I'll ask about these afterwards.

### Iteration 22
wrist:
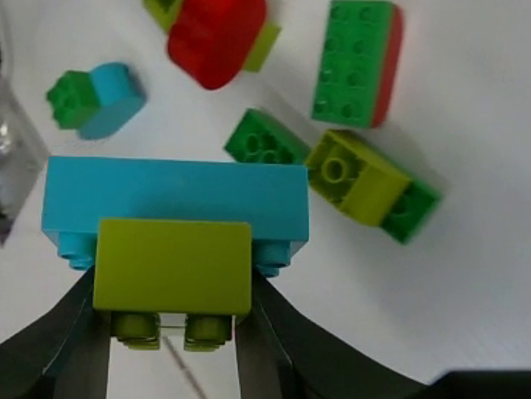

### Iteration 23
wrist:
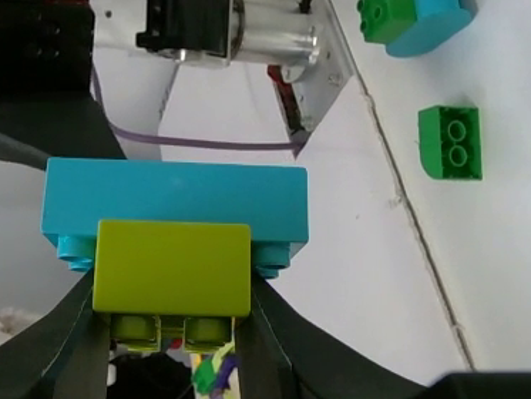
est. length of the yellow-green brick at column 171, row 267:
3.2 cm
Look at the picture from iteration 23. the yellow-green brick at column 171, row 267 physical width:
1.9 cm
